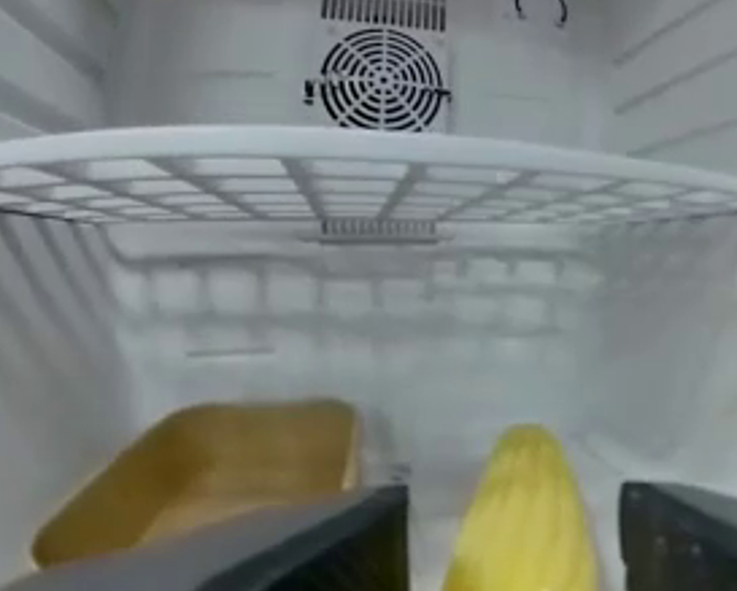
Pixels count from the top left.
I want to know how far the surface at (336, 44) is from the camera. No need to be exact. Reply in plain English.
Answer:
The camera is 264mm from the surface at (336, 44).
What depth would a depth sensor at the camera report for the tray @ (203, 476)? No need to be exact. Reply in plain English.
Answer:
I'd say 250mm.
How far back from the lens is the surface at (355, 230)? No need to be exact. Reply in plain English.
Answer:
281mm.
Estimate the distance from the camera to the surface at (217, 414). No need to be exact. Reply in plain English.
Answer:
Approximately 260mm.
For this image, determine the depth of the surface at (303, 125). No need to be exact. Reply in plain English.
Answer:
Around 268mm.
